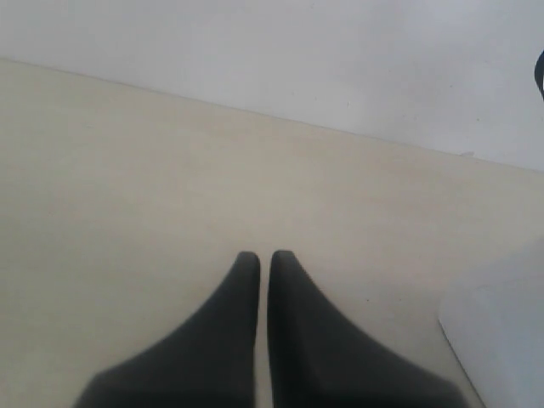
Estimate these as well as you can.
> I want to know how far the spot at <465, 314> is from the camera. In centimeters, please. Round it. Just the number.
39
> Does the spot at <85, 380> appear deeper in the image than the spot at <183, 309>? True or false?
false
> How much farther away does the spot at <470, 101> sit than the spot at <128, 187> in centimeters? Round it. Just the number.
21
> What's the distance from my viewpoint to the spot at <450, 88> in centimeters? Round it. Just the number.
65
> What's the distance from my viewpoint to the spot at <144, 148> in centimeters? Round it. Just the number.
53
